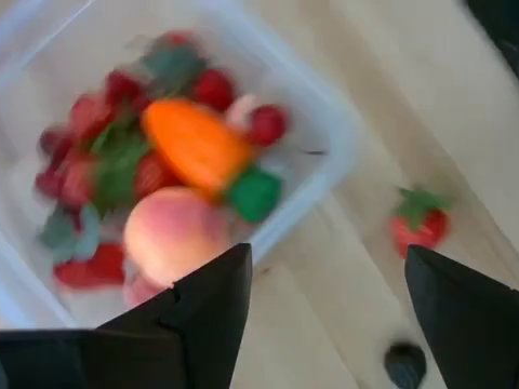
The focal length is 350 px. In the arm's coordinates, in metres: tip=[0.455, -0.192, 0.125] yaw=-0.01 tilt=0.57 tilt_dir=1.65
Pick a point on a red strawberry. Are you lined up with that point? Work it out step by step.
Red strawberry: pixel (212, 91)
Where the gripper would land: (325, 267)
Error right in the picture ≈ -0.066 m
Error up in the picture ≈ 0.102 m
Picture right, in the arm's axes = (cos(yaw), sin(yaw)) = (cos(-0.01), sin(-0.01)) = (1.000, -0.010)
Picture up, in the arm's axes = (-sin(yaw), cos(yaw)) = (0.010, 1.000)
Move = error right × picture right + error up × picture up = -0.066 × (1.000, -0.010) + 0.102 × (0.010, 1.000) = (-0.065, 0.103) m
New position = tip + move = (0.455, -0.192) + (-0.065, 0.103) = (0.390, -0.089) m
Distance to move = √((-0.065)² + 0.103²) = 0.122 m
Lined up (within 0.02 m)? 0.122 ≥ 0.02, so no
